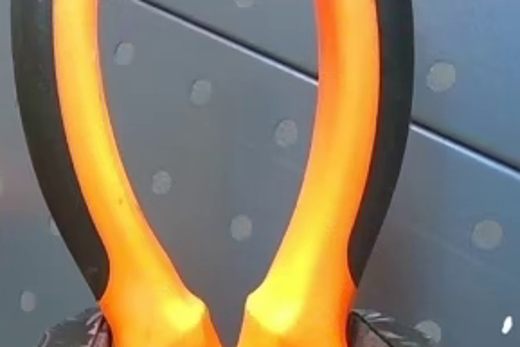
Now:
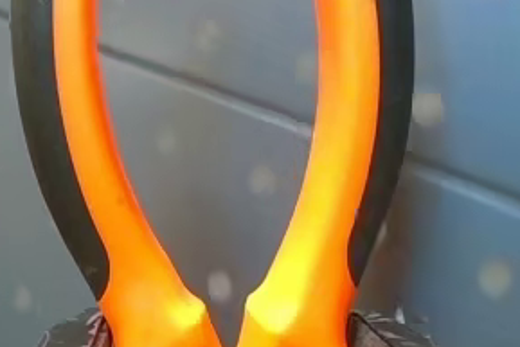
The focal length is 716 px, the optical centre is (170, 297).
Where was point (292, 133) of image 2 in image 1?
hidden
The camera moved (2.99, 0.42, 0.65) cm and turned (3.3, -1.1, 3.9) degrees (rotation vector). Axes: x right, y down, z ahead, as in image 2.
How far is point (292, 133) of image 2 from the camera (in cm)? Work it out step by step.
Match in image 1: hidden, so can't triangulate
Depth by eye ≈ 15.0 cm
